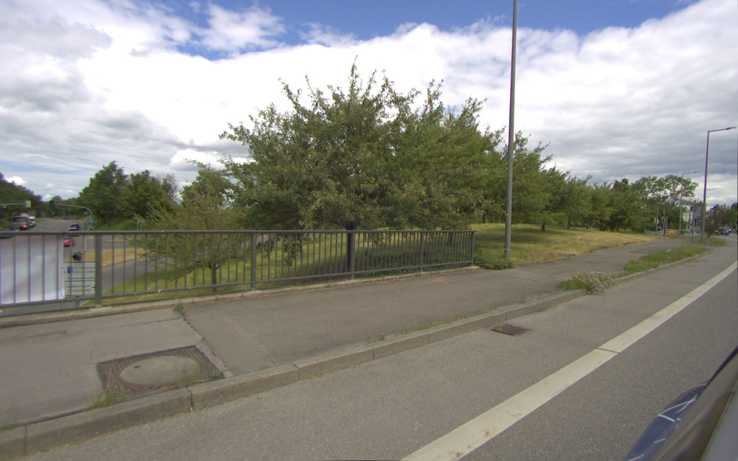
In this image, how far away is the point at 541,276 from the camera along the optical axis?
983cm

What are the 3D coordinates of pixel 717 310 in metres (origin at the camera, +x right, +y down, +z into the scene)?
(6.31, 1.46, 6.82)

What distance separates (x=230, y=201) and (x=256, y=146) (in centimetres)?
270

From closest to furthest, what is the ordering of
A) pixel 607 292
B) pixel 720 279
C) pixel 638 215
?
pixel 607 292 < pixel 720 279 < pixel 638 215

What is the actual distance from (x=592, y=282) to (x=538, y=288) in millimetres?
1609

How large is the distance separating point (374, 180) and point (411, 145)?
7.96 feet

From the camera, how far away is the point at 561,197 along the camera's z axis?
963 inches

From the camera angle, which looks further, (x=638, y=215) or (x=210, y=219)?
(x=638, y=215)

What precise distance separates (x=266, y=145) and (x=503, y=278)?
8443 mm

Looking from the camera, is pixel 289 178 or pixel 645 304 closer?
pixel 645 304

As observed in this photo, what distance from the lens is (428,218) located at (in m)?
11.7

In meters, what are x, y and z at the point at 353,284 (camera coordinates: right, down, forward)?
(-0.22, 1.13, 7.68)

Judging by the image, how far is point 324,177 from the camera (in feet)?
32.9

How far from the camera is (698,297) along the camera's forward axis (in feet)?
26.5

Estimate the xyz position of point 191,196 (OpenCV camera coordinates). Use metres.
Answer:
(-10.73, -1.77, 23.81)

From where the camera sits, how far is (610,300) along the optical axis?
7807 mm

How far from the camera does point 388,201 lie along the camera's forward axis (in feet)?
36.5

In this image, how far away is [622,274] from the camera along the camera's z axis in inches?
426

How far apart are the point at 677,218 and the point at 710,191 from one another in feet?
181

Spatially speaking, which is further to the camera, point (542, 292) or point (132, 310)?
point (132, 310)

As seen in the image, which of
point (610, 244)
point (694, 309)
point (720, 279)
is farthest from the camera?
point (610, 244)

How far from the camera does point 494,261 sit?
1115 cm

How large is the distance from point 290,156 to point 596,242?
887 inches
